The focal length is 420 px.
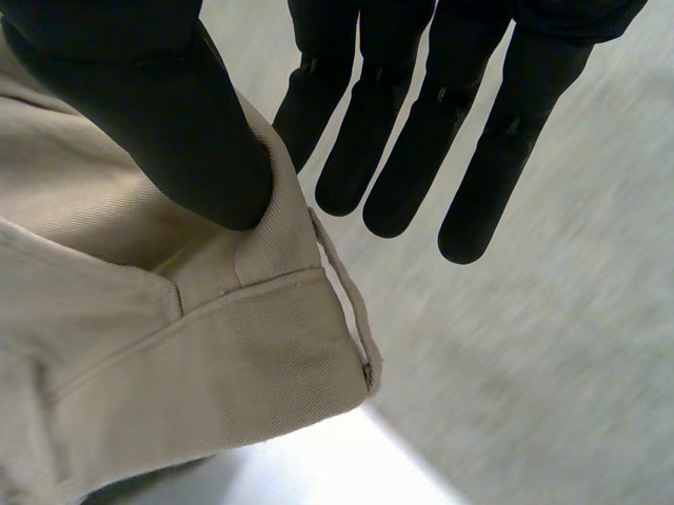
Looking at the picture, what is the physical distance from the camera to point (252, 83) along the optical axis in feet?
2.248

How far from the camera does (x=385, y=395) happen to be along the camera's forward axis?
0.631 m

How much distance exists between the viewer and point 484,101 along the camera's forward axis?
1.810 feet

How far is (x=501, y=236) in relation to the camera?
1.811 ft
